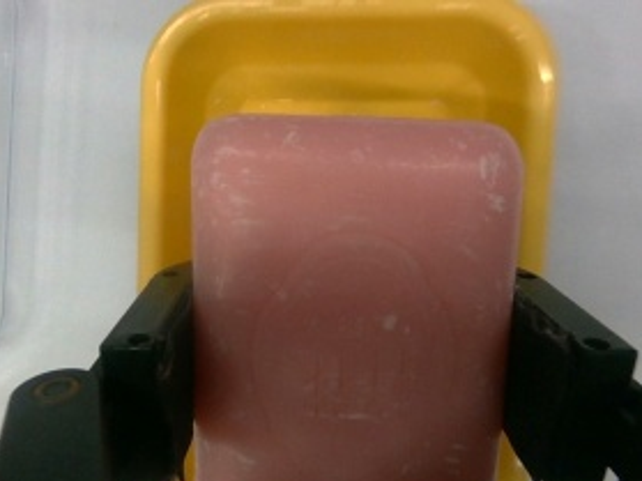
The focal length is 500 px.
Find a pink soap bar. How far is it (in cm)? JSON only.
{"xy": [357, 210], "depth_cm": 6.5}
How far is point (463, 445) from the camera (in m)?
0.07
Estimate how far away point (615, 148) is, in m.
0.14
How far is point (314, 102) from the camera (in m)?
0.13
